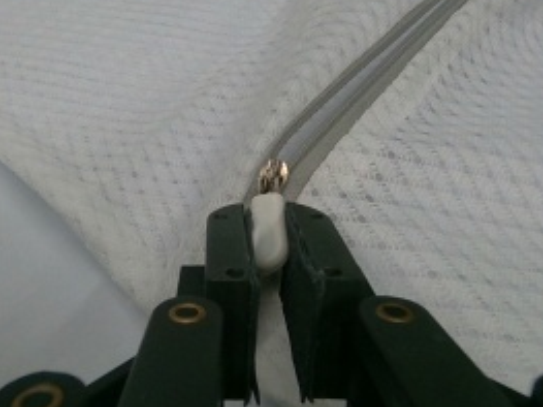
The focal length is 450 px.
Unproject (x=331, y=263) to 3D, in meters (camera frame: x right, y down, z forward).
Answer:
(0.010, 0.011, 0.082)

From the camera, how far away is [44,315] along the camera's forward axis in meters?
0.12

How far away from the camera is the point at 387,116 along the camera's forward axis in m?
0.16

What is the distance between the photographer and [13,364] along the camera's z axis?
11.7cm

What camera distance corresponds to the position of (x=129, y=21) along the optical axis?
19.0 cm

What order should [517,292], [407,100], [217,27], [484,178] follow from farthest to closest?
1. [217,27]
2. [407,100]
3. [484,178]
4. [517,292]

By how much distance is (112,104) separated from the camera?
0.546 feet

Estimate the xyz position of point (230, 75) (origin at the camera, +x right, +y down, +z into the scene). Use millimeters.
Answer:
(-17, -50, 175)

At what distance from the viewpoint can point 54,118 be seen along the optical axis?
161 millimetres

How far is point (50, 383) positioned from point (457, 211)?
117mm

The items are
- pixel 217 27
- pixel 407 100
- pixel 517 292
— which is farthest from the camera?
pixel 217 27

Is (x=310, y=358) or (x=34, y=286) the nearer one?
(x=310, y=358)

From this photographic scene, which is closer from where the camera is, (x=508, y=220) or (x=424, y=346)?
(x=424, y=346)

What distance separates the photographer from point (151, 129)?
0.16 meters

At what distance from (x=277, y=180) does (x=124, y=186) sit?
52mm

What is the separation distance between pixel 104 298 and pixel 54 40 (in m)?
0.12

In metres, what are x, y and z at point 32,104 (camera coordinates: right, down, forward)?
(-0.092, -0.038, 0.164)

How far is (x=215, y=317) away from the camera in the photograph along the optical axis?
70mm

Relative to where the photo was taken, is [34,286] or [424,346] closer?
[424,346]

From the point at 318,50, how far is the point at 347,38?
0.01 m

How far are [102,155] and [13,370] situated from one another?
7.5cm

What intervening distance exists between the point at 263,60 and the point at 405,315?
130mm

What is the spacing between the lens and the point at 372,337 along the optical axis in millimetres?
68
